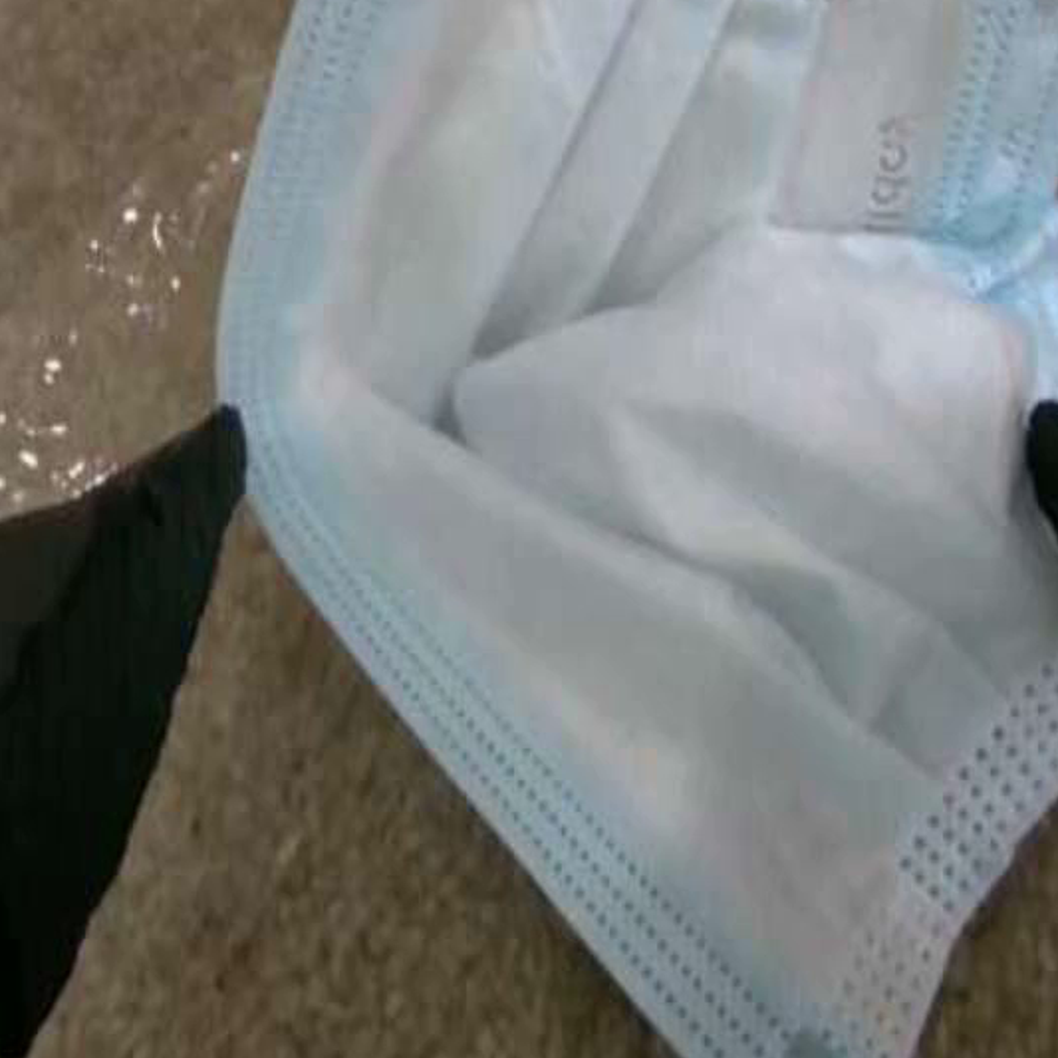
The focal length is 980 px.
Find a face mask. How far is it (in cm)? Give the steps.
Pixel: (652, 310)
Endpoints: (219, 354), (1020, 442)
Apparent size = sqrt((1020 - 219)**2 + (442 - 354)**2) = 806 px
Physical size ~ 11.0 cm
Depth = focal length * physical size / apparent size = 980 * 11.0 / 806 = 13.4 cm
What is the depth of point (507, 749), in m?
0.12
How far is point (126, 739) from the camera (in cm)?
9.5
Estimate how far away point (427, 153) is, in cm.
13.9
